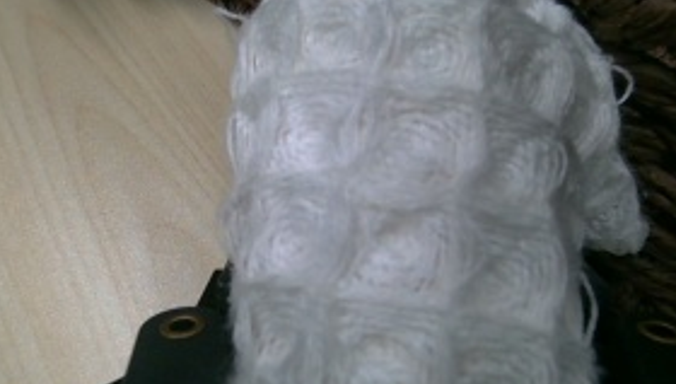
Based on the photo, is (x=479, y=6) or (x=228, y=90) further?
(x=228, y=90)

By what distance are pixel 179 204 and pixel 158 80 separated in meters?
0.039

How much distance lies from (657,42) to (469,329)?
0.139ft

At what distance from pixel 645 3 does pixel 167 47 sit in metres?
0.126

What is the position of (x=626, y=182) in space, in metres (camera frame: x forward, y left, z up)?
(0.077, -0.042, 0.001)

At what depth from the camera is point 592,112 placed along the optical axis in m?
0.073

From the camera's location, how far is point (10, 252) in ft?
0.421

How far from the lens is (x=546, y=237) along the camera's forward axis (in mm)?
65

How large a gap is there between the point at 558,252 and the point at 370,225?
24 millimetres

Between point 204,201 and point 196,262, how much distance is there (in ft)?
0.052

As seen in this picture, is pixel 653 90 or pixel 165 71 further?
pixel 165 71

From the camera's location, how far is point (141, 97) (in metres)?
0.145

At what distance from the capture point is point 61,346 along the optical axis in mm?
118

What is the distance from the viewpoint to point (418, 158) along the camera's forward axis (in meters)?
0.065

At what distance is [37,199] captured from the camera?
13.4 cm

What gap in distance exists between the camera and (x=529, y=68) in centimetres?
7.0

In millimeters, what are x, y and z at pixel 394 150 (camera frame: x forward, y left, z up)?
(66, -7, 5)

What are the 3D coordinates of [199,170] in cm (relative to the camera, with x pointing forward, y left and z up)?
(13.5, 3.6, 0.6)

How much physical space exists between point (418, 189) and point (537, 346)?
0.076 ft

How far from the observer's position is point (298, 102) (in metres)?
0.070

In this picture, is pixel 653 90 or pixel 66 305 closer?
pixel 653 90

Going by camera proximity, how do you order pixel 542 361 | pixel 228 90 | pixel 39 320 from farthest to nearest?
pixel 228 90, pixel 39 320, pixel 542 361

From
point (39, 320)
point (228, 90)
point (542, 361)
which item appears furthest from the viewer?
point (228, 90)
